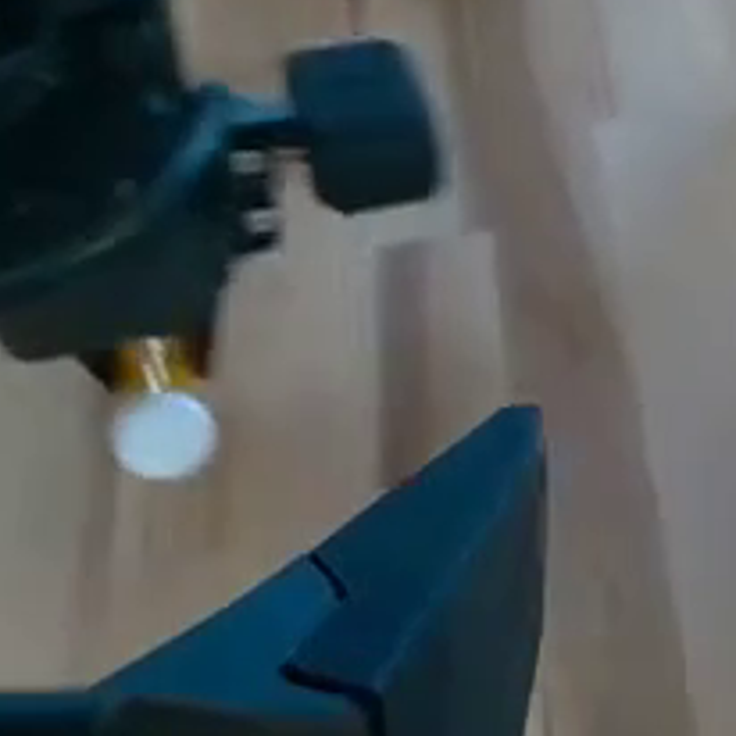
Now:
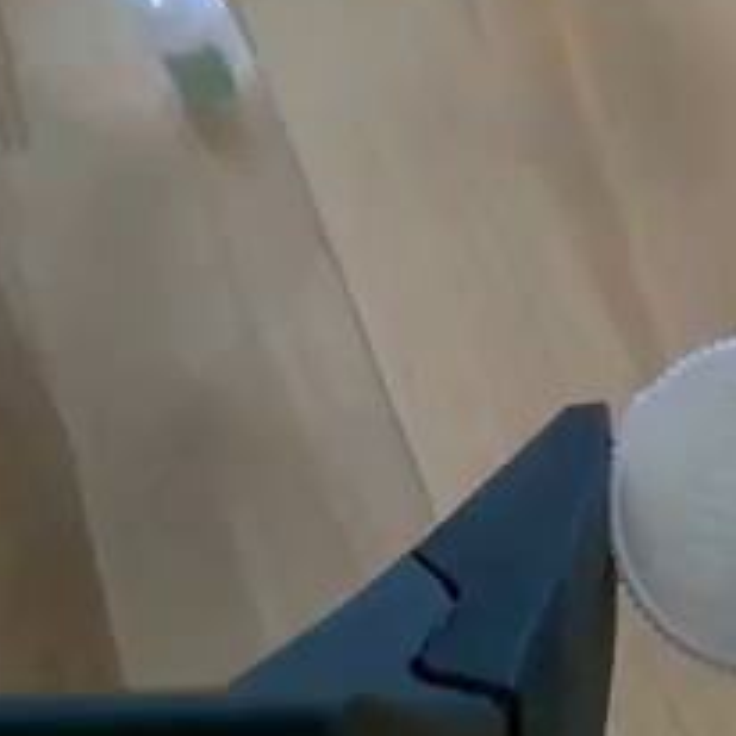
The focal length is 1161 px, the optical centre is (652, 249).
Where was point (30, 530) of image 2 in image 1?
[596, 456]
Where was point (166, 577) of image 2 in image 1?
[725, 531]
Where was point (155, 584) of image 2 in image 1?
[714, 536]
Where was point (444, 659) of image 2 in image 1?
on the gripper
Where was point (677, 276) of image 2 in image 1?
out of view
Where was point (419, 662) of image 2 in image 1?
on the gripper
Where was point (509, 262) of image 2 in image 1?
out of view
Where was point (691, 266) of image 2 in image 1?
out of view
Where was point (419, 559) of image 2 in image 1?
on the gripper
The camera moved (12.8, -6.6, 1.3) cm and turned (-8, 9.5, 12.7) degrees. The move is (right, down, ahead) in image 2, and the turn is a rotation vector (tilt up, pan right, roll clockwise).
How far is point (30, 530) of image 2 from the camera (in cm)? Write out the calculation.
In image 1: (596, 456)
Lens distortion: small
Corrected for the turn = (596, 456) rotated by (8, -9.5, -12.7) degrees = (433, 324)
Parallax in x = 433 - 30 = 403 px
Pixels from centre = 433 - 652 = -219 px
Depth = (focal length · move right - pixels from centre · move ahead) / parallax = (1161 · 12.8 - (-219) · 1.3) / 403 = (14860.8 - (-284.7)) / 403 = 15145.5 / 403 = 37.6 cm
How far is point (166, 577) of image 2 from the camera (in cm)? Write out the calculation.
In image 1: (725, 531)
Lens distortion: small
Corrected for the turn = (725, 531) rotated by (8, -9.5, -12.7) degrees = (575, 364)
Parallax in x = 575 - 166 = 409 px
Pixels from centre = 575 - 652 = -77 px
Depth = (focal length · move right - pixels from centre · move ahead) / parallax = (1161 · 12.8 - (-77) · 1.3) / 409 = (14860.8 - (-100.1)) / 409 = 14960.9 / 409 = 36.6 cm
